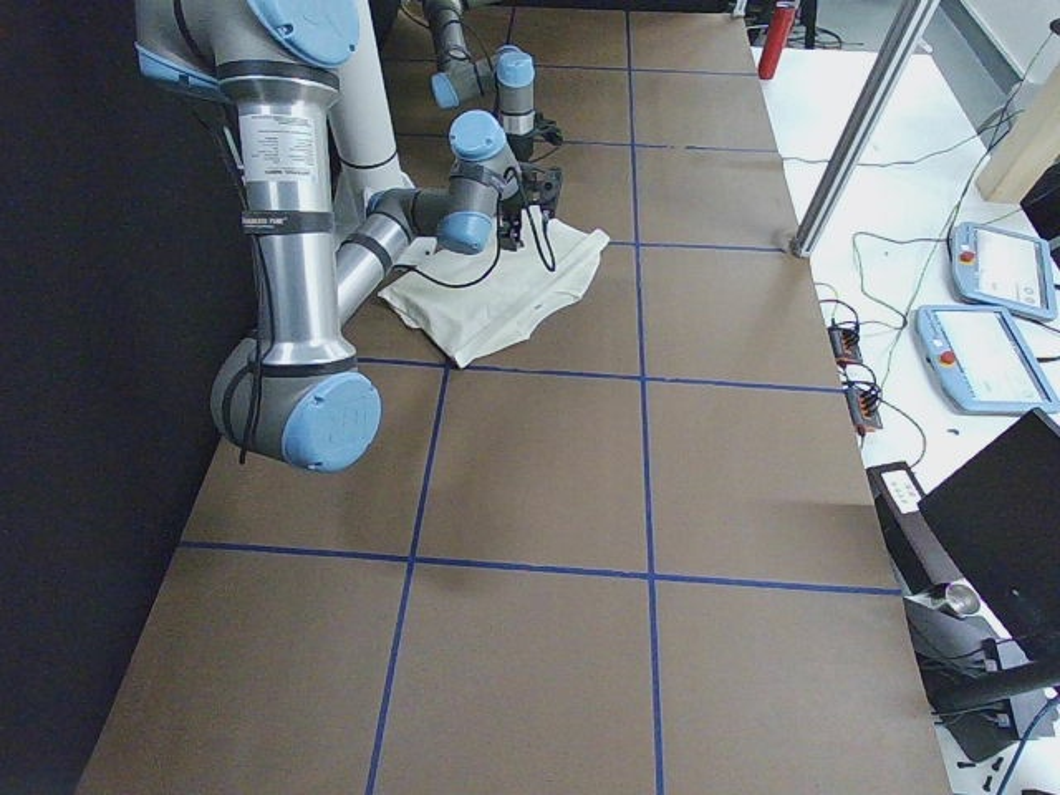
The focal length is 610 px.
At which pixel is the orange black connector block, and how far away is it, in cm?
(845, 342), 137.4 cm
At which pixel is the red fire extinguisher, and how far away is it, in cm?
(779, 27), 196.1 cm
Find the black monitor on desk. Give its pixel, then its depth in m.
(996, 515), 0.868 m
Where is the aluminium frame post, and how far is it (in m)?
(895, 52), 1.046 m
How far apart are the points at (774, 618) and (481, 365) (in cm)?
69.7
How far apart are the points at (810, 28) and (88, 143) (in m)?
3.086
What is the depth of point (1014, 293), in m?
1.467
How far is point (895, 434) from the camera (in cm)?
127.7
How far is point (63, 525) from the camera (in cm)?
83.3
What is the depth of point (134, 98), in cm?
89.8
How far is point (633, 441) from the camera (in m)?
1.151
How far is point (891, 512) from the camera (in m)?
1.108
